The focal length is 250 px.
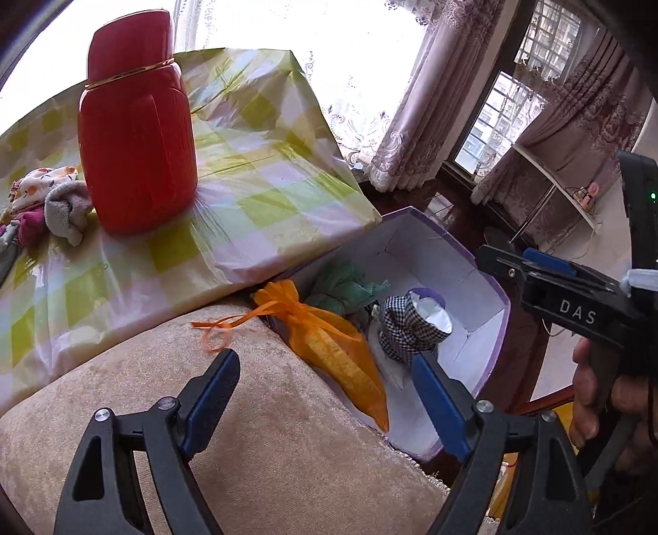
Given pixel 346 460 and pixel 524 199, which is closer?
pixel 346 460

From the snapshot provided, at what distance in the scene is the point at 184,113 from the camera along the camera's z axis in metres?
0.173

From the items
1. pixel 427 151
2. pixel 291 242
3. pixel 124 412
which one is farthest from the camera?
pixel 427 151

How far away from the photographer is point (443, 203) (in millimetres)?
1608

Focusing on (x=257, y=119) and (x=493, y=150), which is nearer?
(x=257, y=119)

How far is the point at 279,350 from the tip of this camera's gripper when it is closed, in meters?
0.050

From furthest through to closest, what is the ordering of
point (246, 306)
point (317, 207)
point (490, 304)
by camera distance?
point (490, 304) > point (317, 207) > point (246, 306)

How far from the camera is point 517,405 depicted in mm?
851

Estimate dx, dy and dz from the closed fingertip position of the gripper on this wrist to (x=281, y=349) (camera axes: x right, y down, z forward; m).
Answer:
(-0.030, 0.011, 0.040)

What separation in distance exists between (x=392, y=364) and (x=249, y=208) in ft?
0.842

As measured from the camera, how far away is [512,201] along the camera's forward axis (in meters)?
1.524

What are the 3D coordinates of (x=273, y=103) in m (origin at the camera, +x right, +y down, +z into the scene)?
(-0.086, -0.303, 0.343)

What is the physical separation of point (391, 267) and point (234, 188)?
30.7 cm

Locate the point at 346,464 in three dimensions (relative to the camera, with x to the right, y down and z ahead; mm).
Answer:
(11, 91, 103)

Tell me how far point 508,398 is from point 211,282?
1.297m

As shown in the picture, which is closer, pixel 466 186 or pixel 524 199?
pixel 524 199

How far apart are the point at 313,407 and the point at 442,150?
5.333ft

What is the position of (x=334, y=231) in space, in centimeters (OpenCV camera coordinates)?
(1.1, -5.8, 27.7)

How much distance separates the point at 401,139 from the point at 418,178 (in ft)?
1.301

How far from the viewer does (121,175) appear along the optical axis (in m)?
0.157

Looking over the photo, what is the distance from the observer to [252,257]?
0.762 feet

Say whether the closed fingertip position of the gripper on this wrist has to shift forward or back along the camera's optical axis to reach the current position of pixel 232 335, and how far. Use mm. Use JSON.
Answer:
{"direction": "forward", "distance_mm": 30}

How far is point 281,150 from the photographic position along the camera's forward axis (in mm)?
358

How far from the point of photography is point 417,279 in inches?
18.13

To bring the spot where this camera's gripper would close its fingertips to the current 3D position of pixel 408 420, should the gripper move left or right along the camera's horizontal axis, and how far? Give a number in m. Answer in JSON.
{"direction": "right", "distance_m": 0.118}

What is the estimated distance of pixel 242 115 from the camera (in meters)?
0.371

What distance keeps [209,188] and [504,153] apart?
185.7 cm
